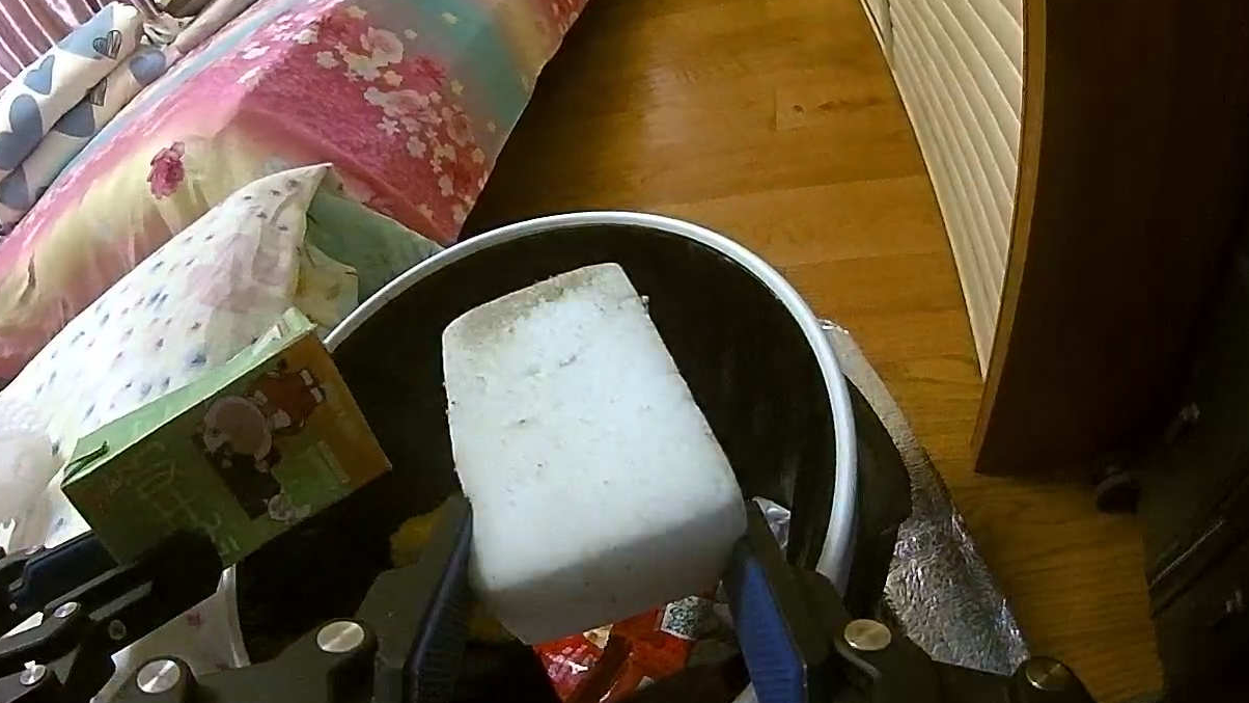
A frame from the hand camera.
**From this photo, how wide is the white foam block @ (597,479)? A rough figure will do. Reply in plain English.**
The physical width of the white foam block @ (597,479) comes out to 4 cm.

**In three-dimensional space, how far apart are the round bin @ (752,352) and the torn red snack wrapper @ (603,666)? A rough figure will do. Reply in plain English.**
The estimated distance from the torn red snack wrapper @ (603,666) to the round bin @ (752,352) is 12 cm.

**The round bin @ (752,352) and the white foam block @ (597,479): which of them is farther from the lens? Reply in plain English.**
Measured from the camera, the farther of the round bin @ (752,352) and the white foam block @ (597,479) is the round bin.

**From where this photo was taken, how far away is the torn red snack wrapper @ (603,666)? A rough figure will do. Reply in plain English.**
The range from the camera to the torn red snack wrapper @ (603,666) is 20 cm.

